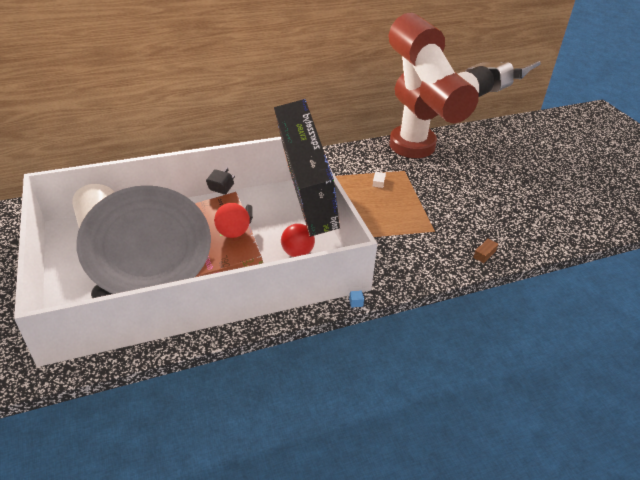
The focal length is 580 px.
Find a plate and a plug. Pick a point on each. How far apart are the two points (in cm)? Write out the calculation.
Plate: at (143, 239), depth ≈ 106.4 cm
Plug: at (220, 181), depth ≈ 117.2 cm
Offset in the image plane ≈ 17.1 cm
Depth offset = 117.2 − 106.4 = 10.8 cm
Straight-line distance = √(offset in the image plane² + depth offset²) = √(17.1² + 10.8²) = 20.2 cm
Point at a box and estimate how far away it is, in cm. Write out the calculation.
Position in the image: (308, 167)
Opposite edges: (289, 103), (328, 231)
Size in the image = √((328 − 289)² + (231 − 103)²) = 134 px
True size ≈ 25.6 cm
Depth = focal length × true size ÷ size in the image = 580 × 25.6 ÷ 134 = 110.8 cm
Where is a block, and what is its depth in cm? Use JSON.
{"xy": [485, 251], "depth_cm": 118.1}
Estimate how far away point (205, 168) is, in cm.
128.0
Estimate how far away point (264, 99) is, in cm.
163.9
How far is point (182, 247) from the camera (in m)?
1.07
